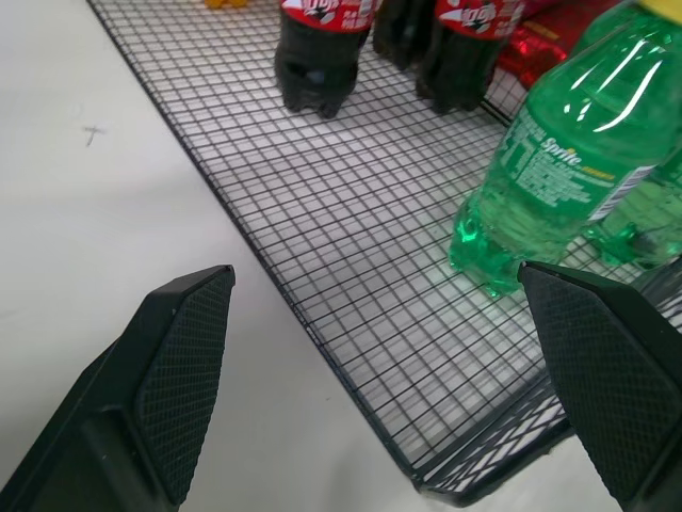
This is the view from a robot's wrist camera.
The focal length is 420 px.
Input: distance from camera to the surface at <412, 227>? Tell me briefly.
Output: About 28.1 centimeters from the camera.
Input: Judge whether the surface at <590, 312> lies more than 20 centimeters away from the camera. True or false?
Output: False.
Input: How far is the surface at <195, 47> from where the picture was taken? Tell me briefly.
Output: Its depth is about 35.3 centimeters.
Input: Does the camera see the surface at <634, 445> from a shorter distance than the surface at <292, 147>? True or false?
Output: True.
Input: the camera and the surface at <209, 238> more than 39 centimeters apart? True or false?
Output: False.
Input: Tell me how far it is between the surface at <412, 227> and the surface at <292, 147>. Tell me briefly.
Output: About 10.4 centimeters apart.
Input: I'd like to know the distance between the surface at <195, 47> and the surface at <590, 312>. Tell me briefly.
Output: I'd say 37.3 centimeters.
